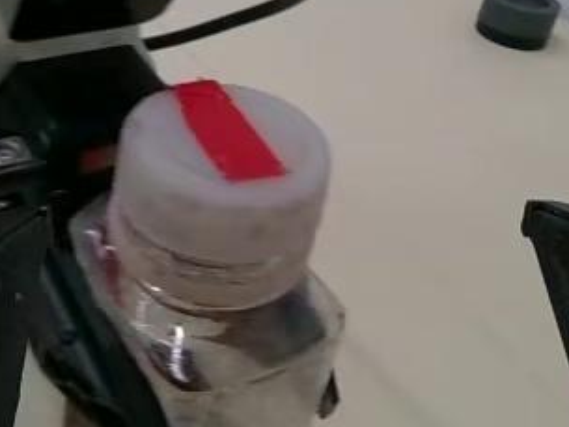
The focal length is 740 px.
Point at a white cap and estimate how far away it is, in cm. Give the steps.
Pixel: (249, 228)
Endpoints: (117, 174), (322, 215)
Size in the image = √((322 - 117)² + (215 - 174)²) = 209 px
True size ≈ 3.9 cm
Depth = focal length × true size / size in the image = 740 × 3.9 / 209 = 13.8 cm
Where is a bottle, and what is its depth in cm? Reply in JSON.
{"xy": [198, 243], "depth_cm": 13.2}
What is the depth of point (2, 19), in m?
0.179
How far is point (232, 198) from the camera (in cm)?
12.8
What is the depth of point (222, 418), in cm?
14.5
